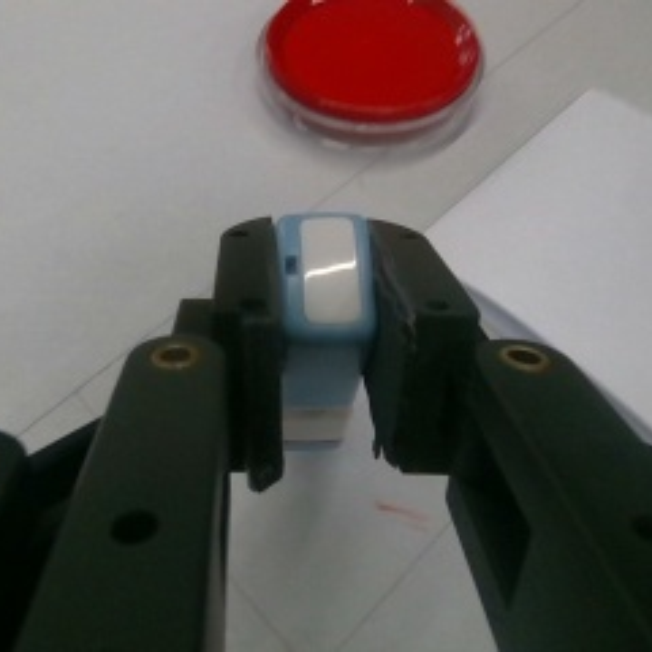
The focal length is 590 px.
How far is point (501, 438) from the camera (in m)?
0.07
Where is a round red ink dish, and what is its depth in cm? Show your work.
Location: (370, 61)
Endpoints: (264, 73), (482, 73)
Span in the image = 482 - 264 = 218 px
Real span ≈ 7.4 cm
Depth = focal length · real span / span in the image = 590 · 7.4 / 218 = 20.0 cm
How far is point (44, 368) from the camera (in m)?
0.16
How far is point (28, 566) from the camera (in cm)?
6.3
